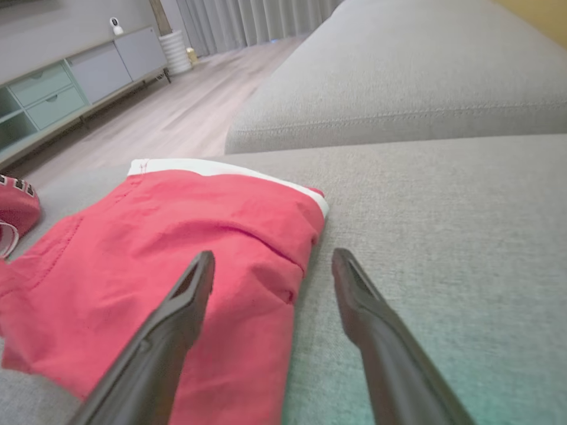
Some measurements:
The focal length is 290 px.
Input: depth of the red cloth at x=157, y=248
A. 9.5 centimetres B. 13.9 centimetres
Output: B
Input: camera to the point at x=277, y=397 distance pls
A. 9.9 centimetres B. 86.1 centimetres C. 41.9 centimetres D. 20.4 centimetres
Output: A
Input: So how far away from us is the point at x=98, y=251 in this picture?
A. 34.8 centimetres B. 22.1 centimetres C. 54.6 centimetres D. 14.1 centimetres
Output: D
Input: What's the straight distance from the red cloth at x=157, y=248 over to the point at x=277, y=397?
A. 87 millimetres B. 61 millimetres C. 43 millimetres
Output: A
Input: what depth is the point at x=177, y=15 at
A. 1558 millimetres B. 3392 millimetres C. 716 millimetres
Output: B
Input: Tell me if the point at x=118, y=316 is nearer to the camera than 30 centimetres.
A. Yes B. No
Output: A
